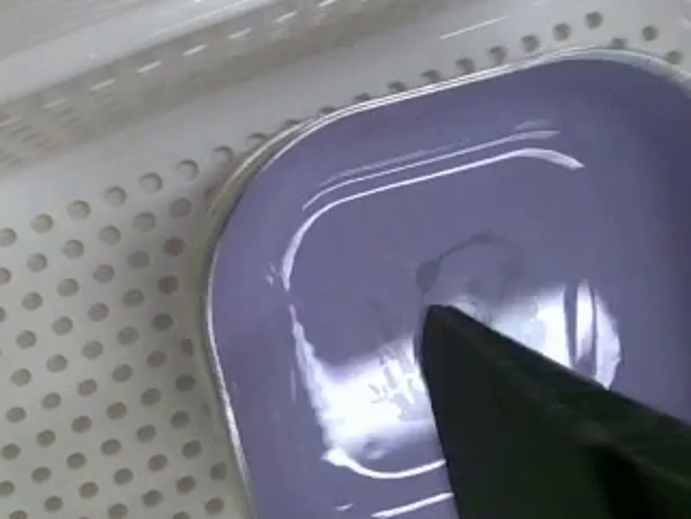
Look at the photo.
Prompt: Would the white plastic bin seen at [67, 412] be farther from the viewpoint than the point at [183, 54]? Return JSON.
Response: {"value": true}

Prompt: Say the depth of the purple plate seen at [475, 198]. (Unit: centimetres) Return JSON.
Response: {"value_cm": 24.1}

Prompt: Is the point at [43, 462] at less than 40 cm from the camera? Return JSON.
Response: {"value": true}

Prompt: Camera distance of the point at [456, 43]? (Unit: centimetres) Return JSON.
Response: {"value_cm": 27.3}

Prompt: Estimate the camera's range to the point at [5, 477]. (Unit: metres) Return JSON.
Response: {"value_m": 0.253}

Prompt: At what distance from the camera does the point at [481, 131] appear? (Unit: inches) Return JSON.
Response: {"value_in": 9.2}

